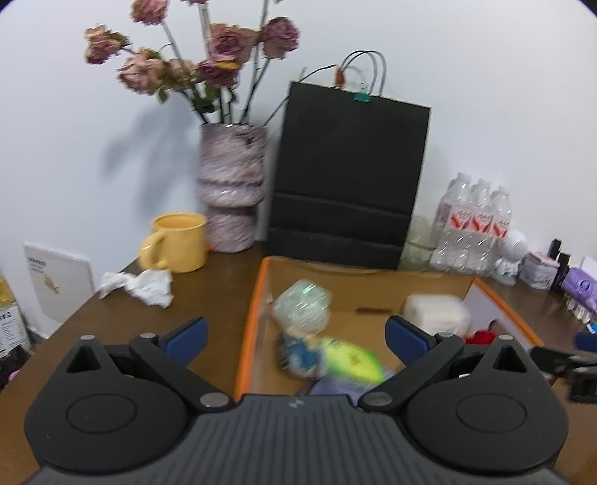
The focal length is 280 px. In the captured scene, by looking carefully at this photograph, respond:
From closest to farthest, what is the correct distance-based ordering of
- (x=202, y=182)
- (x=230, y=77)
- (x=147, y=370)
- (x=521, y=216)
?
(x=147, y=370) → (x=230, y=77) → (x=202, y=182) → (x=521, y=216)

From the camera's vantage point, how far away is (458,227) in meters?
0.533

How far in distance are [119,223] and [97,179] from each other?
0.141 metres

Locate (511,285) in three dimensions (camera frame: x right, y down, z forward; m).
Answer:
(0.543, 0.088, 0.551)

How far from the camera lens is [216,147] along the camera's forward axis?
1.433ft

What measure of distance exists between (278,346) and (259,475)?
0.239 m

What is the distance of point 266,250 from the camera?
505mm

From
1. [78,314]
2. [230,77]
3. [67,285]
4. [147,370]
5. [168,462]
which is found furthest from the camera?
[67,285]

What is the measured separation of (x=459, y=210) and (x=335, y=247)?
290 millimetres

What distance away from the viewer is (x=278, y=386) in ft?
0.819

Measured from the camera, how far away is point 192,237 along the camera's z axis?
42.1 cm

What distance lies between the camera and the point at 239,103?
518 mm

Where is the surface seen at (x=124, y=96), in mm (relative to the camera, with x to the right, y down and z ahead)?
(-428, -380, 512)

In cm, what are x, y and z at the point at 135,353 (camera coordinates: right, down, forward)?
(-5.4, 3.4, 7.7)

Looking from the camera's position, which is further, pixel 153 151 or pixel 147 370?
pixel 153 151

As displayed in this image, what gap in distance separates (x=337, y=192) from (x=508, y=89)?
21.08 inches

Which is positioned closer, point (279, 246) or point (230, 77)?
point (230, 77)

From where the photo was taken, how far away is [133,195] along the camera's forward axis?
23.82 inches

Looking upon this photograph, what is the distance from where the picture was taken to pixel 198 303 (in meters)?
0.362

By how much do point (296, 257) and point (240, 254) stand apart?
4.22 inches

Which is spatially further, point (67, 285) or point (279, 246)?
point (67, 285)

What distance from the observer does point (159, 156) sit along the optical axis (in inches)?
22.40

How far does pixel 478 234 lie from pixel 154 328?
0.644 m
